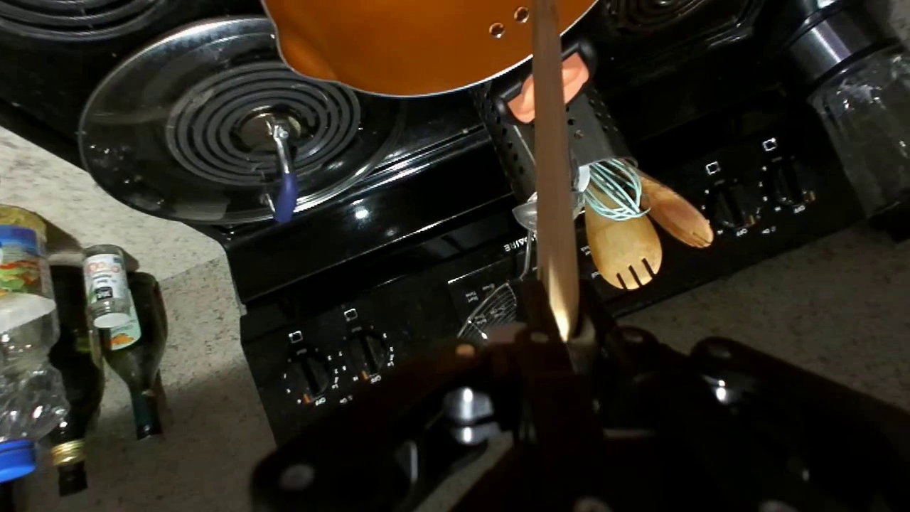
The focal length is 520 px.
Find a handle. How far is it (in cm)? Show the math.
Location: (286, 203)
Opposite edges: (283, 125), (286, 221)
Span in the image = √((286 - 283)² + (221 - 125)²) = 96 px
True span ≈ 9.3 cm
Depth = focal length · true span / span in the image = 520 · 9.3 / 96 = 50.4 cm
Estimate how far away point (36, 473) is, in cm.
75.5
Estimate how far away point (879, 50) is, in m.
0.63
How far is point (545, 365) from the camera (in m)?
0.11
